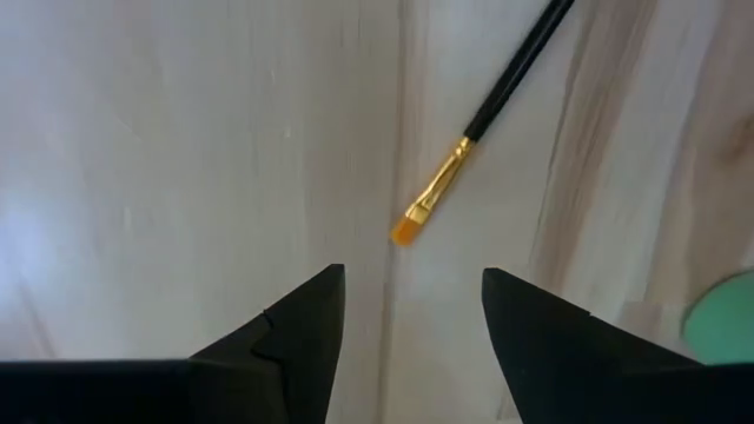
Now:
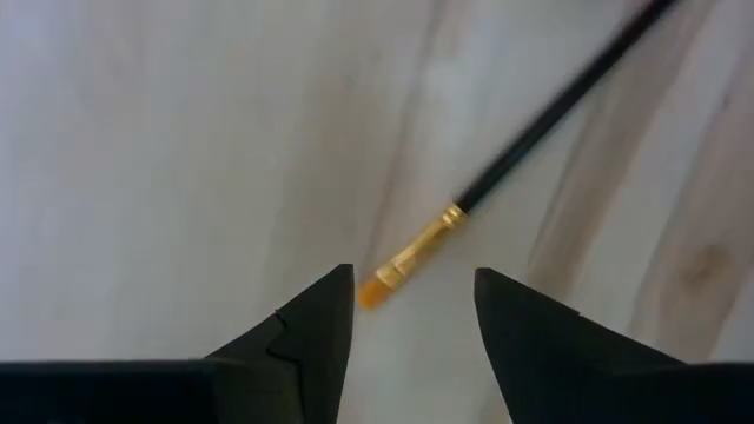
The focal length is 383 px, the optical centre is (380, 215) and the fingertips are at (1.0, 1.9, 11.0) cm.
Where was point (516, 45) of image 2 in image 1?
out of view
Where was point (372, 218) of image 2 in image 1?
[390, 165]
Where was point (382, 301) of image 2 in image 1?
[416, 234]
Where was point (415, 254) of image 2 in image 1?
[436, 190]
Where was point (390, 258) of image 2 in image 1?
[415, 198]
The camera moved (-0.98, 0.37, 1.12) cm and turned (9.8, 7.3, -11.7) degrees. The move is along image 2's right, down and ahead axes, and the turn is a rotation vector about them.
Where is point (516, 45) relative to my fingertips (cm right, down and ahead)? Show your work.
Match in image 1: out of view, so can't triangulate
Estimated depth ≈ 11.7 cm
Right of the camera = (x - centre x) * depth / focal length = (516 - 380) * 11.7 / 383 = 4.2 cm
Down from the camera = (y - centre y) * depth / focal length = (45 - 215) * 11.7 / 383 = -5.2 cm
From the fingertips = (right, down, depth) - fingertips = (4.2, -5.2, 11.7) - (1.0, 1.9, 11.0) = (3.2, -7.1, 0.7) cm
Between the fingers? no
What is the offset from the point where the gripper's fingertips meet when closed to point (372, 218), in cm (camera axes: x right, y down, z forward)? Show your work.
Match in image 1: (390, 165)
Lens distortion: small
Corrected for the turn = (390, 165) rotated by (-9.8, -7.3, 11.7) degrees = (345, 228)
Parallax in x = 345 - 372 = -27 px
Pixels from centre = 345 - 380 = -35 px
Depth = (focal length * move right - pixels from centre * move ahead) / parallax = (383 * (-0.98) - (-35) * 1.12) / (-27) = (-375.34 - (-39.2)) / (-27) = -336.14 / (-27) = 12.4 cm
Right of the camera = (x - centre x) * depth / focal length = (372 - 380) * 12.4 / 383 = -0.3 cm
Down from the camera = (y - centre y) * depth / focal length = (218 - 215) * 12.4 / 383 = 0.1 cm
From the fingertips = (right, down, depth) - fingertips = (-0.3, 0.1, 12.4) - (1.0, 1.9, 11.0) = (-1.3, -1.8, 1.4) cm
Between the fingers? no
